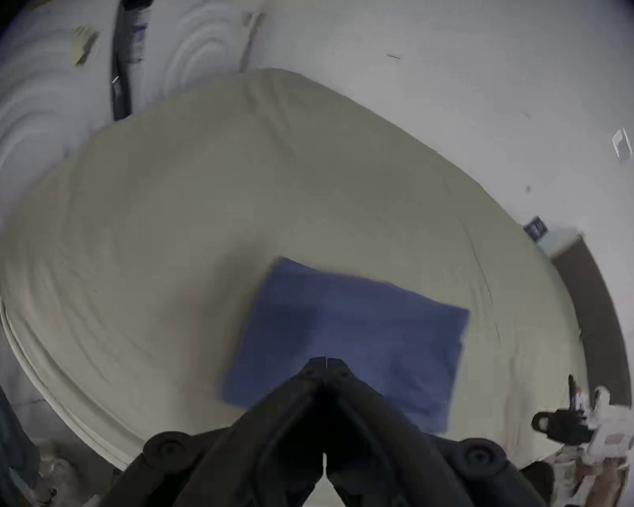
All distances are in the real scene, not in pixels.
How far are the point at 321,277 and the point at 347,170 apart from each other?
260 millimetres

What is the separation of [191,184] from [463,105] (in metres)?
1.088

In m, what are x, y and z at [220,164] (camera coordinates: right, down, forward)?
(-0.151, -0.141, 0.316)

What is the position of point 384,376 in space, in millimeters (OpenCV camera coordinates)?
(77, 142, 225)

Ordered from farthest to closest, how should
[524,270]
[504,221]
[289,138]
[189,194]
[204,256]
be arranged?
[504,221] → [524,270] → [289,138] → [189,194] → [204,256]

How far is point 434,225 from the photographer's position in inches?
17.52

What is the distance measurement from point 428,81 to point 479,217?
2.058 ft

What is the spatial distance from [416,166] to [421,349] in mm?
573

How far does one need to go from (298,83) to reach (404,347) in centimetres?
99.1

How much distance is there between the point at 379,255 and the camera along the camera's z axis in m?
0.327

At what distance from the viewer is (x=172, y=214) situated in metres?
0.242

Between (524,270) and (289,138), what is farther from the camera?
(524,270)

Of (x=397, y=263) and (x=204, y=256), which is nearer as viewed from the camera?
(x=204, y=256)

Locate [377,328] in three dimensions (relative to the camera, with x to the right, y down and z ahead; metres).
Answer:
(0.074, 0.092, 0.256)

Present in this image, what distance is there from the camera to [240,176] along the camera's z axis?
31.5cm

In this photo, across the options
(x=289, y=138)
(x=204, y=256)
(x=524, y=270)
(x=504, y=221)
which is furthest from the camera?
(x=504, y=221)

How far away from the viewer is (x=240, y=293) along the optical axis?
225 mm

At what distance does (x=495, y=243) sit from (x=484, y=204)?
0.294m

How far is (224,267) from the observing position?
0.762 ft

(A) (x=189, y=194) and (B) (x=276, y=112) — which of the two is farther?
(B) (x=276, y=112)

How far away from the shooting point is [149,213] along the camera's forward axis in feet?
0.754

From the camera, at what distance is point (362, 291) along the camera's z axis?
0.908 feet

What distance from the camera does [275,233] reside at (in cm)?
27.9
